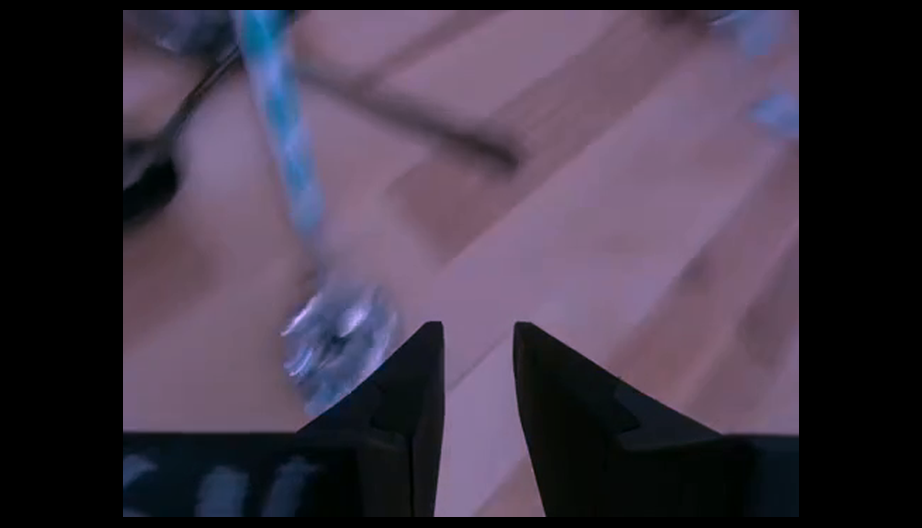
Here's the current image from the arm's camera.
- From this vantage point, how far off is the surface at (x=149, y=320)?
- About 16cm from the camera.
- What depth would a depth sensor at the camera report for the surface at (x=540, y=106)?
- 25cm or so.
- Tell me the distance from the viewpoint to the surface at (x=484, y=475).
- About 19cm.
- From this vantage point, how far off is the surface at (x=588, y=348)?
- About 22cm.
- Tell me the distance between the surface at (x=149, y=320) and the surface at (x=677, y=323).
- The distance is about 24cm.
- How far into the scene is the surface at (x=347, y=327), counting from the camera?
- Looks like 18cm.
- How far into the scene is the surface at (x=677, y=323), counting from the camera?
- I'd estimate 25cm.
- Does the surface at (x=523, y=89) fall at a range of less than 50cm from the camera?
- Yes
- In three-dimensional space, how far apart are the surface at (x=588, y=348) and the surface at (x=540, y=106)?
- Around 13cm.
